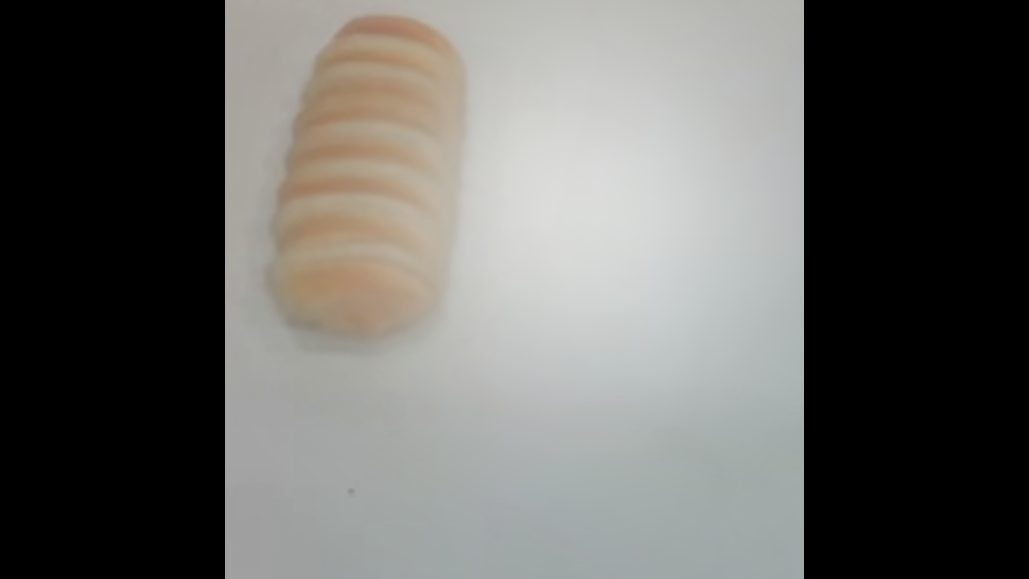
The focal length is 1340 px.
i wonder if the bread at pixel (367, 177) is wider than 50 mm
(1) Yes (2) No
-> (1) Yes
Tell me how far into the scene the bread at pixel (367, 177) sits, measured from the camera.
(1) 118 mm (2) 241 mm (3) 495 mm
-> (3) 495 mm
